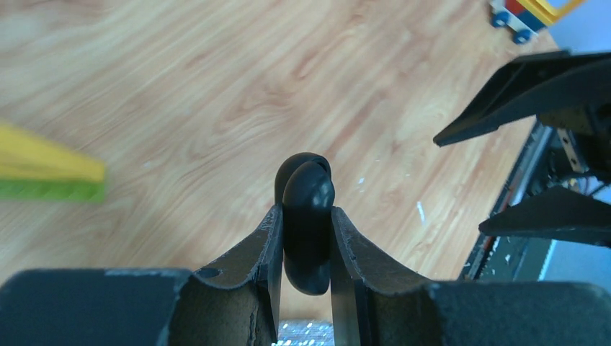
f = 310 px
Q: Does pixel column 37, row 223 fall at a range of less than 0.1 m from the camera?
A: Nope
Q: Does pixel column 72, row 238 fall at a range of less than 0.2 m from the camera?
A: Nope
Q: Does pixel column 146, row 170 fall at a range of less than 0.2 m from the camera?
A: Nope
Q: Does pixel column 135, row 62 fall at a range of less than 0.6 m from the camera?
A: Yep
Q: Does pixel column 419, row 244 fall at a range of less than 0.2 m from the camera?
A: Nope
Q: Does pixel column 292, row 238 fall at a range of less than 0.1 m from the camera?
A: Nope
